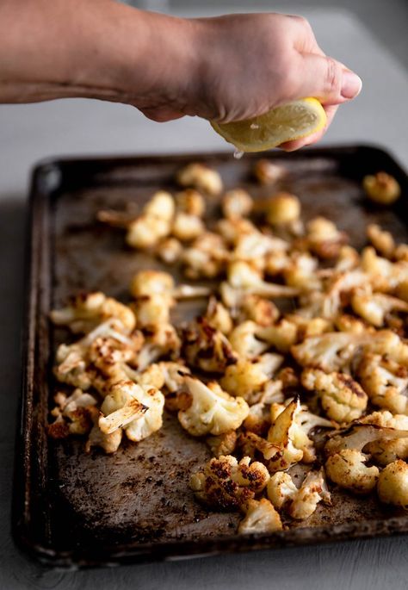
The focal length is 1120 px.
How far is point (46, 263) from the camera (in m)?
0.751
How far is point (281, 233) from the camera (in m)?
0.798
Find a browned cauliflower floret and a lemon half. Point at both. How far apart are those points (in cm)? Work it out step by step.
Browned cauliflower floret: pixel (92, 313), depth ≈ 69.3 cm
Lemon half: pixel (275, 126), depth ≈ 60.6 cm
Offset across the image ≈ 14.9 cm
Depth offset = 69.3 - 60.6 = 8.7 cm
Total distance = √(offset across the image² + depth offset²) = √(14.9² + 8.7²) = 17.3 cm
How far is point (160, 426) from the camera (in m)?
0.619
